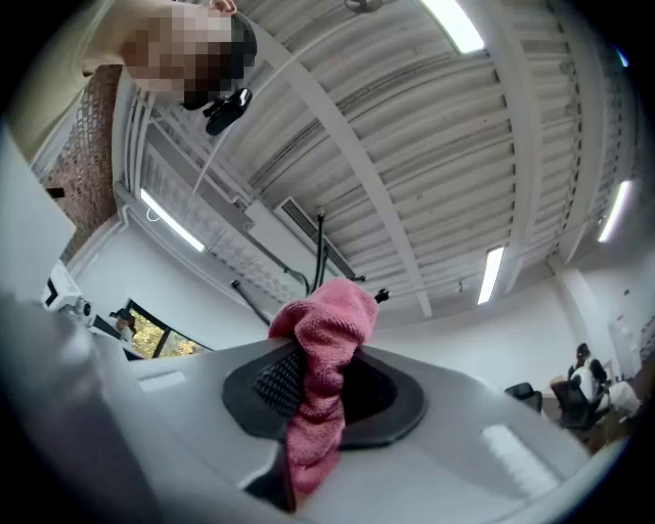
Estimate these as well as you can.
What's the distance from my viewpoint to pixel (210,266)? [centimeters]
Roughly 246.0 centimeters from the viewpoint.
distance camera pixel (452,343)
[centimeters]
205.1 centimeters.
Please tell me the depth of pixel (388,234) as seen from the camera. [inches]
It's 72.9 inches away.
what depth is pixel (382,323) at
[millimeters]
I'd estimate 3188 millimeters.
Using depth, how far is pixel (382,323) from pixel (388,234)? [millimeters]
approx 2263 millimeters
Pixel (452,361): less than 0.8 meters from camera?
No
